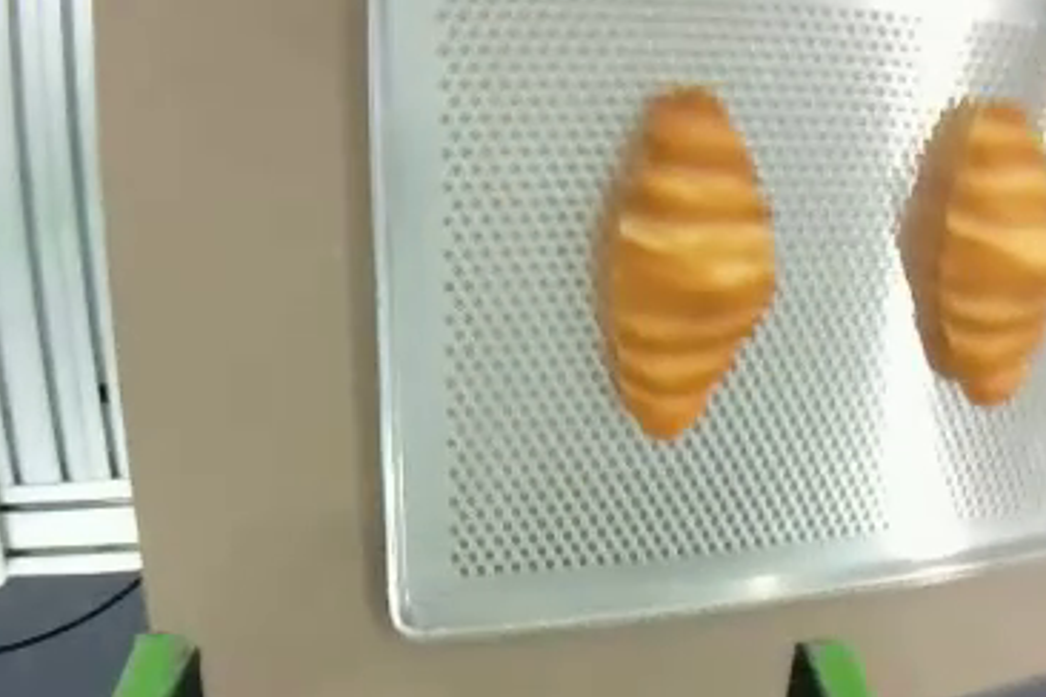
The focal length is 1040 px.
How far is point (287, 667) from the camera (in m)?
0.472
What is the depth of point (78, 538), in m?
0.580
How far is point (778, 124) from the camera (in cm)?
43.5
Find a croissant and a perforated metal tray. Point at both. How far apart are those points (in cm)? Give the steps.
Croissant: at (687, 229), depth ≈ 39.7 cm
Perforated metal tray: at (838, 467), depth ≈ 48.9 cm
Offset across the image ≈ 13.9 cm
Depth offset = 48.9 − 39.7 = 9.2 cm
Distance = √(offset across the image² + depth offset²) = √(13.9² + 9.2²) = 16.7 cm
